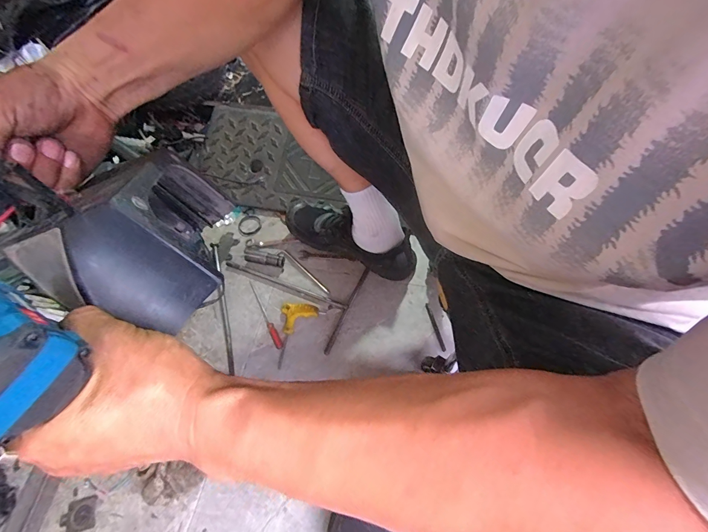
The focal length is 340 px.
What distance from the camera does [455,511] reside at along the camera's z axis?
145 mm

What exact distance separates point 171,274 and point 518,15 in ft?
0.890

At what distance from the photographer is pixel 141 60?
31.0 cm

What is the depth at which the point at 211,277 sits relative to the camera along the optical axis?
27.6 cm

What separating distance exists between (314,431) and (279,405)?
0.026 m

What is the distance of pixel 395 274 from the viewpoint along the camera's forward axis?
691 mm

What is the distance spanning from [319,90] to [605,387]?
0.393 meters

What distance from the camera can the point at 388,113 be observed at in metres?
0.392

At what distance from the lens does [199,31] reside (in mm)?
312

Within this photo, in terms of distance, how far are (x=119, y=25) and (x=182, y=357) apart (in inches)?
11.50

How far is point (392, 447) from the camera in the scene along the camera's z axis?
0.160 m

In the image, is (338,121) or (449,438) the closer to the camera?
(449,438)

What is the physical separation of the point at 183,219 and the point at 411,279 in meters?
0.437

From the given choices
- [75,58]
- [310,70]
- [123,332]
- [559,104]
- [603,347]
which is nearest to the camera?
[559,104]

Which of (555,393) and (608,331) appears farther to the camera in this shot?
(608,331)

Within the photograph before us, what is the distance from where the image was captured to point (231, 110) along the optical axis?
2.824 ft

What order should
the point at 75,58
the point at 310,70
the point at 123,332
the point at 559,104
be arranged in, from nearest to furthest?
1. the point at 559,104
2. the point at 123,332
3. the point at 75,58
4. the point at 310,70

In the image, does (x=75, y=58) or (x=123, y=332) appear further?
(x=75, y=58)

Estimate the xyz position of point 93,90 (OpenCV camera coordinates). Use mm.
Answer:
(-231, -155, 303)

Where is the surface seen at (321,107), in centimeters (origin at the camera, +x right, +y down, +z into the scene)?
(-4.0, -19.4, 41.8)

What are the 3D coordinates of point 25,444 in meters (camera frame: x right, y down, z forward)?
(-0.173, 0.094, 0.180)

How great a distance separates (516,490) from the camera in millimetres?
137

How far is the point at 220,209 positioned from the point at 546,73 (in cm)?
35.1
